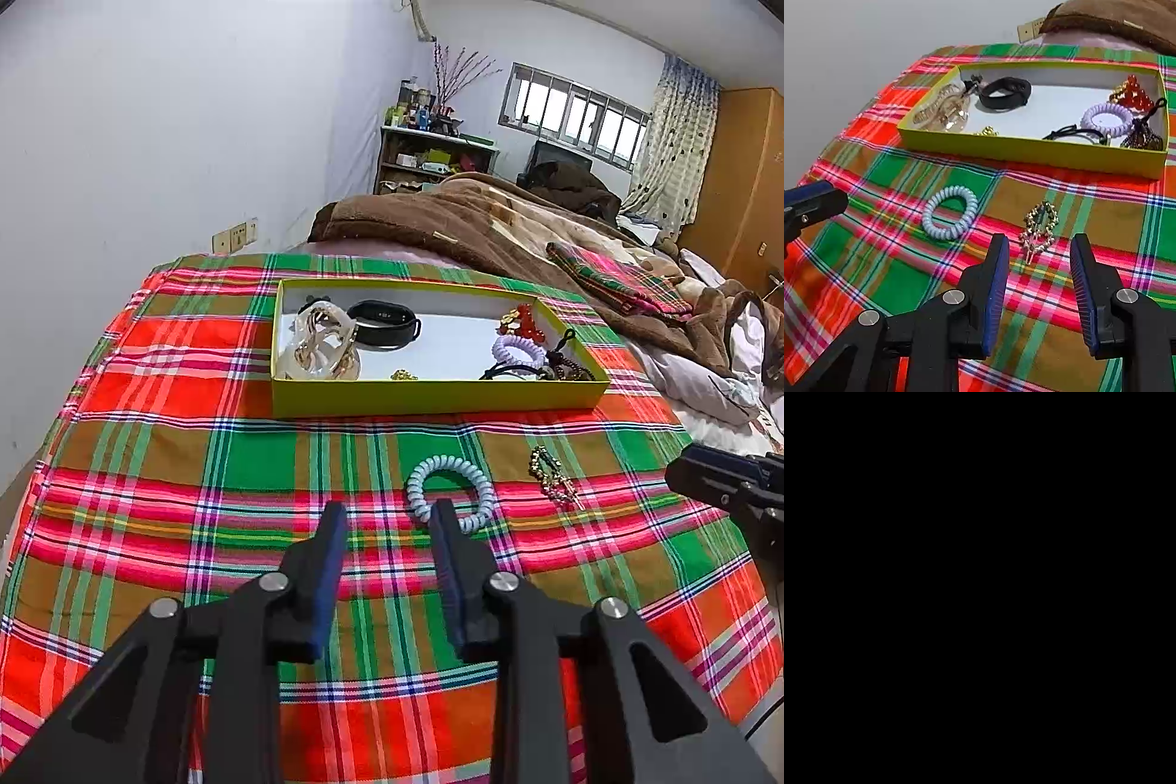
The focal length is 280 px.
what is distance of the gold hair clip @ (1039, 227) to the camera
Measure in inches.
Around 8.5in.
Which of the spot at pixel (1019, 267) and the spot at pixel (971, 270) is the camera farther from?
The spot at pixel (1019, 267).
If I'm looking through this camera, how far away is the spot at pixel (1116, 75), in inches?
Around 11.3in.
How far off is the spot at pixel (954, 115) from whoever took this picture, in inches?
Around 12.3in.
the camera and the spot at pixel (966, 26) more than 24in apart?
Yep.
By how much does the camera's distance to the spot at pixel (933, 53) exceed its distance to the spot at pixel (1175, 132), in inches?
Around 12.1in.
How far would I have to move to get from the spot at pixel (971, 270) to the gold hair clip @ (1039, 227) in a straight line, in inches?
Around 5.0in.
